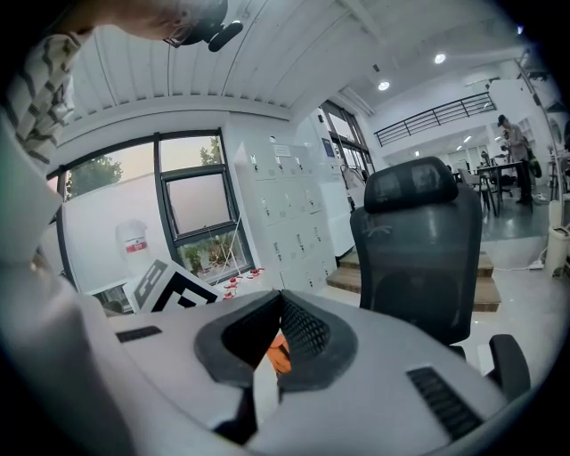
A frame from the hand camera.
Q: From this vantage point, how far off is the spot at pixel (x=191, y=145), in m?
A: 1.541 meters.
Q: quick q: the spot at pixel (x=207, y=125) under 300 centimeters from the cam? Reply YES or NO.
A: YES.
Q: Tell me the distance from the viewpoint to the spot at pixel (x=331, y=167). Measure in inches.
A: 102.9 inches.
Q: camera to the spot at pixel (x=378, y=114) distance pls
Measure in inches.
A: 138.4 inches.
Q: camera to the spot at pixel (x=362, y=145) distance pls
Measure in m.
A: 4.222 meters.
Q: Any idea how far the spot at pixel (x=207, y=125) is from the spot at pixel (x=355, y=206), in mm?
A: 2621 millimeters.
